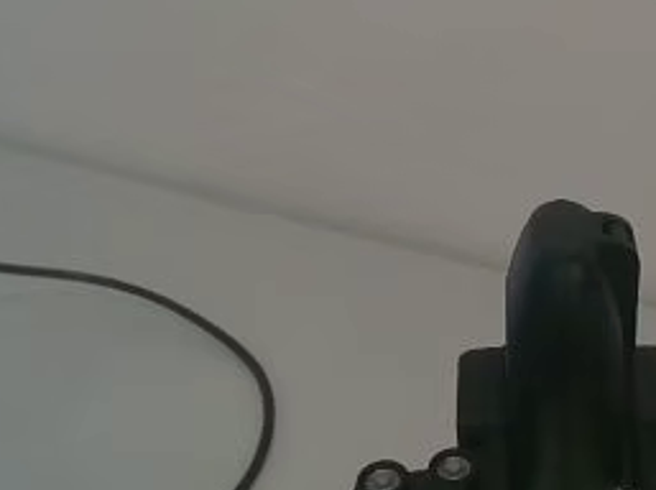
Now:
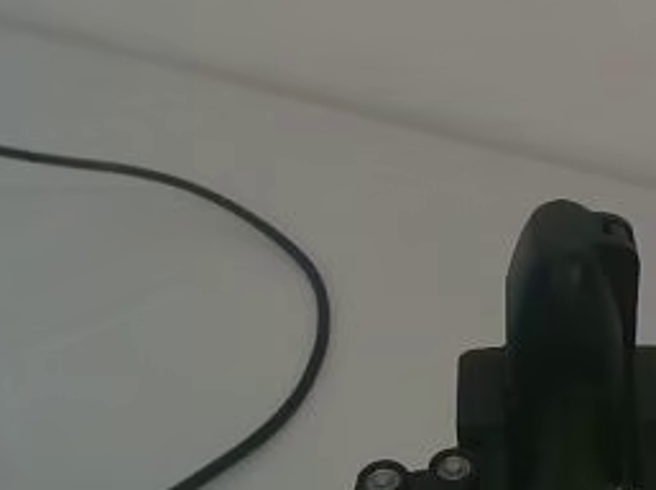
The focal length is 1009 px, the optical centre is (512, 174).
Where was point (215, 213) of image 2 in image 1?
[171, 320]
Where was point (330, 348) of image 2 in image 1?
[275, 443]
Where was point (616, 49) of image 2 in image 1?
[531, 176]
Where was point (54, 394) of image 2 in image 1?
[26, 486]
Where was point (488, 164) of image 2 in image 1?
[418, 275]
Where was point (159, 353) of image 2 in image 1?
[121, 448]
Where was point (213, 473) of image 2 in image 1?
out of view
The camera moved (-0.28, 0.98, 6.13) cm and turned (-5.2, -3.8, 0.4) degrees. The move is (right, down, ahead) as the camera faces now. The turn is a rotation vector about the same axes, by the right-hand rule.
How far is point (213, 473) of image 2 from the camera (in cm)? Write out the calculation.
In image 1: out of view, so can't triangulate
Depth by eye ≈ 31.8 cm
